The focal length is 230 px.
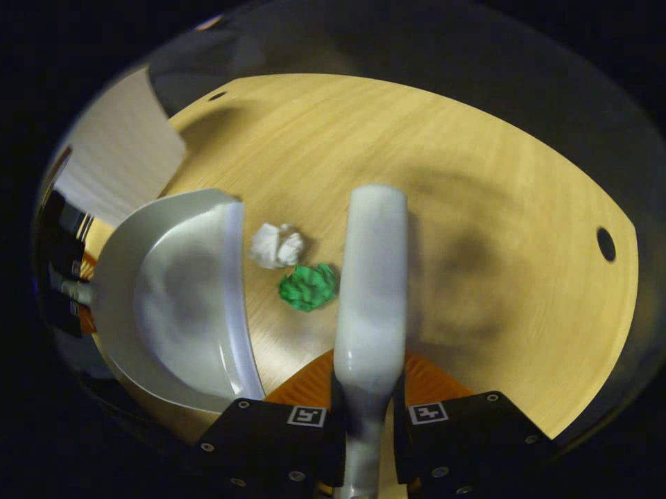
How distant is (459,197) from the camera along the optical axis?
161 millimetres

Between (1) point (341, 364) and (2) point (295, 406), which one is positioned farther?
(1) point (341, 364)

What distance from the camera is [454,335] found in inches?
5.15

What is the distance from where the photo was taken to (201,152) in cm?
25.8

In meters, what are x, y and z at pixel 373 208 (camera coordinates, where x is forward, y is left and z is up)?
(0.115, -0.021, 0.024)

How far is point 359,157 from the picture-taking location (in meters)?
0.190

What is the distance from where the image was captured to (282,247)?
0.168 metres

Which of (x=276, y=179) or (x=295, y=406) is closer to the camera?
(x=295, y=406)

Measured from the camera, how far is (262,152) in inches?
8.71

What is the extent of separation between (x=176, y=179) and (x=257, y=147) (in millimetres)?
132

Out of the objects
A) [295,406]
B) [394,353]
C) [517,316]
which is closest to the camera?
[295,406]

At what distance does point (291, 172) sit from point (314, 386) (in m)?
0.188

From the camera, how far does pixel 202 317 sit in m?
0.172

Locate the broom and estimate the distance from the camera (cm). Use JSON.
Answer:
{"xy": [370, 276], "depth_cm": 10.3}

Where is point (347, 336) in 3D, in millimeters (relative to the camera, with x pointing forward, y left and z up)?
(96, -6, -44)

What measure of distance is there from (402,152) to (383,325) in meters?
0.170

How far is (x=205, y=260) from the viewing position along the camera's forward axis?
190mm

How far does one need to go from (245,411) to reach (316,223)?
14.7 centimetres
